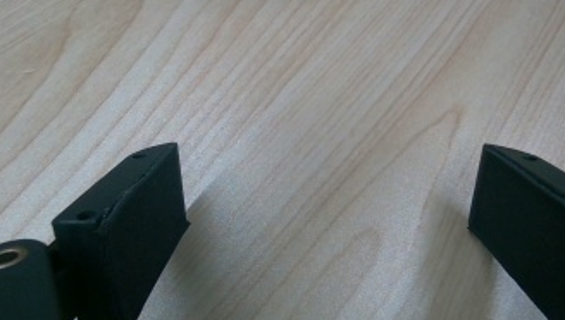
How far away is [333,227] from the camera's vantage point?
3.99 inches

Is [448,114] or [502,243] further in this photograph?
[448,114]

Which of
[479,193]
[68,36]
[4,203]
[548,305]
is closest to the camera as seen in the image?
[548,305]

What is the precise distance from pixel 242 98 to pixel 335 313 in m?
0.07

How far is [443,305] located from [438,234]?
0.02 m

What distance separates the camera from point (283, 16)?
0.14 meters

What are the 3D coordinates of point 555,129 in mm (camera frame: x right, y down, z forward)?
(85, -9, 112)

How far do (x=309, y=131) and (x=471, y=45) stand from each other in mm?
67

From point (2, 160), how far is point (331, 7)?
119mm

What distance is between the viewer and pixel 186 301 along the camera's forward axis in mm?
95

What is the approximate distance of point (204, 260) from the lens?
0.10m

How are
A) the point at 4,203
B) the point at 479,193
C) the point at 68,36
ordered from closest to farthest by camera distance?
the point at 479,193
the point at 4,203
the point at 68,36

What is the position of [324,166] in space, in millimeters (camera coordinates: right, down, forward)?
(12, 2, 109)

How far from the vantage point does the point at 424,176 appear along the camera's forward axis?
107mm

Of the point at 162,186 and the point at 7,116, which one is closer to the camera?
the point at 162,186

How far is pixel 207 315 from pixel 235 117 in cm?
5.8

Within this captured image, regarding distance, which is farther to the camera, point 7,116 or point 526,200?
point 7,116

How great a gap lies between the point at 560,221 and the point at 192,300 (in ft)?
0.27

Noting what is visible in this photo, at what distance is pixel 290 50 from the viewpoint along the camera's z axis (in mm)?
129

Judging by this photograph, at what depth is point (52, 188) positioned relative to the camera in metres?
0.11

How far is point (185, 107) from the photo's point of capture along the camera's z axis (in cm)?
12.1

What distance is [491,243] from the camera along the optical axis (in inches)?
3.48

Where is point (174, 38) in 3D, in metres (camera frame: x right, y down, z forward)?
(-0.038, -0.043, 0.134)
